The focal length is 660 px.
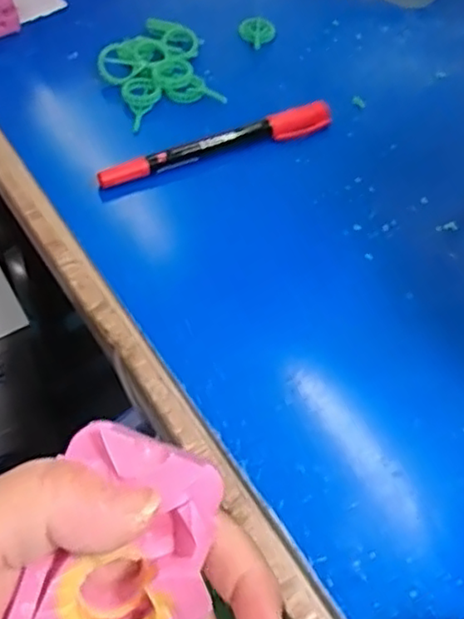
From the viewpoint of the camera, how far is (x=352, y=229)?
0.33 meters

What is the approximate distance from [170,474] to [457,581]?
11.0 cm

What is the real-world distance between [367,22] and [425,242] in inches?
8.13

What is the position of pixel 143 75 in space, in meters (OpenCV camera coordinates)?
(-0.052, -0.139, 0.374)

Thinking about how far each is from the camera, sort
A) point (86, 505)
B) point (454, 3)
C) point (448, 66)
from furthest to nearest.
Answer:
point (454, 3) → point (448, 66) → point (86, 505)

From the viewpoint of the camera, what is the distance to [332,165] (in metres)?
0.35

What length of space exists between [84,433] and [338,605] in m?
0.10

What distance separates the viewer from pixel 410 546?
0.24 meters

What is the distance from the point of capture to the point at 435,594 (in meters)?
0.23

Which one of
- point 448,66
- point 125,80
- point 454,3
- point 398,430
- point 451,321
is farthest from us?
point 454,3

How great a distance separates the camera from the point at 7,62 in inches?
16.05

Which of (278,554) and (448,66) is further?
(448,66)

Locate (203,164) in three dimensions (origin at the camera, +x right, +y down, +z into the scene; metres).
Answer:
(-0.015, -0.078, 0.346)

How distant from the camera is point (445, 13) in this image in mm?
467

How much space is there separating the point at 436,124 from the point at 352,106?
5.1 cm

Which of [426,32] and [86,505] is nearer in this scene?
[86,505]

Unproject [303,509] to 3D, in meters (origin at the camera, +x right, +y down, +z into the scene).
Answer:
(0.025, 0.069, 0.245)

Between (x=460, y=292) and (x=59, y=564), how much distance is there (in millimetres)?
209

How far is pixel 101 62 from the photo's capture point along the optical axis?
0.37 meters

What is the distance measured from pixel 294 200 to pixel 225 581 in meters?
0.19

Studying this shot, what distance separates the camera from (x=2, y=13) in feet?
1.28

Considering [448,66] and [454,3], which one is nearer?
[448,66]

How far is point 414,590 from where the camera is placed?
0.764ft
